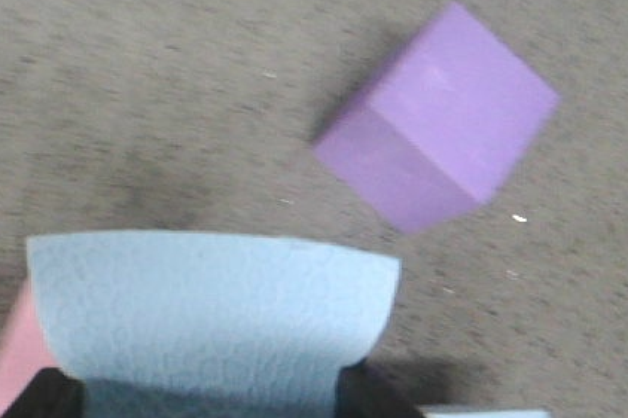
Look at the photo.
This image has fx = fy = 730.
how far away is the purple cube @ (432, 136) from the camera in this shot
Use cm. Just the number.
27.4
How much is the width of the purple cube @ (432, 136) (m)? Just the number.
0.082
